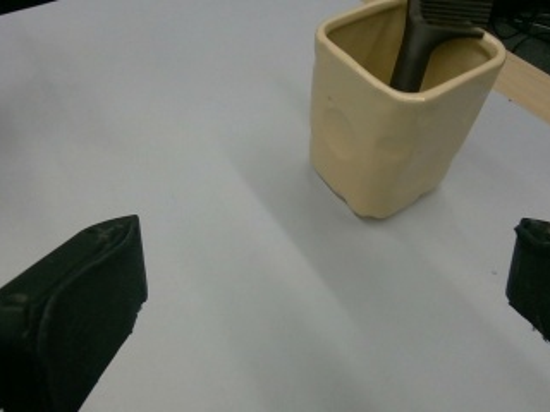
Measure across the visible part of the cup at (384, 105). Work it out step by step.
Actual size ≈ 10.1 cm
Endpoints: (314, 70), (461, 144)
Size in the image = sqrt((461 - 314)^2 + (144 - 70)^2) = 165 px
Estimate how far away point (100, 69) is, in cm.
36.2
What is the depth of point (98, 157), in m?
0.297
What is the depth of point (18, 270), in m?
0.239
